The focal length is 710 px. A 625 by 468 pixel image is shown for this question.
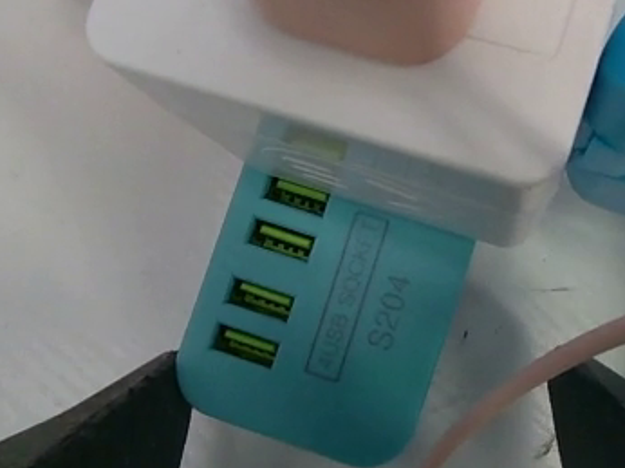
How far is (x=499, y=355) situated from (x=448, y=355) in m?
0.012

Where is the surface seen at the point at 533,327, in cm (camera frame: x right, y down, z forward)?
(5.4, 2.3, 16.5)

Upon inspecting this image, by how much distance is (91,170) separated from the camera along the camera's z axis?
0.179m

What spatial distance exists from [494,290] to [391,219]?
0.049 meters

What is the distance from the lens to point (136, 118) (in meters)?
0.179

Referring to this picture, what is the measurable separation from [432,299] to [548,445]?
0.199 ft

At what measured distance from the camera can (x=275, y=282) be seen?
5.34 inches

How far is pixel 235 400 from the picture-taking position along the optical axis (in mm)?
137

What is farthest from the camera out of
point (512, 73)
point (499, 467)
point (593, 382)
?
point (499, 467)

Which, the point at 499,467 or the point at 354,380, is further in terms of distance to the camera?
the point at 499,467

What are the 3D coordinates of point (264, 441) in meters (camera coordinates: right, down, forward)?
(-0.011, 0.049, 0.169)

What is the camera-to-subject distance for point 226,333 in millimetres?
138

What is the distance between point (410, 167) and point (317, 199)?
0.047 meters

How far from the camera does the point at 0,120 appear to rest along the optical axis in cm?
18.2

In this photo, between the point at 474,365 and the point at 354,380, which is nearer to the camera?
the point at 354,380

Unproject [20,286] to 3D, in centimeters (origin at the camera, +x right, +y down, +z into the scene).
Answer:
(-6.9, 1.3, 17.8)

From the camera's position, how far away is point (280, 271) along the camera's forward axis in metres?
0.135

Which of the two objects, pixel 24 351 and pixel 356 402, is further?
pixel 24 351

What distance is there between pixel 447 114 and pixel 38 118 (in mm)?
130

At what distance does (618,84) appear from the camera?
0.088 metres

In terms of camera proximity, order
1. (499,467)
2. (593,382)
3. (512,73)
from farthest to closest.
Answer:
(499,467) → (593,382) → (512,73)

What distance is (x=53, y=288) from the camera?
0.177 metres

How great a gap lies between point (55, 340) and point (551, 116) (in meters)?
0.137
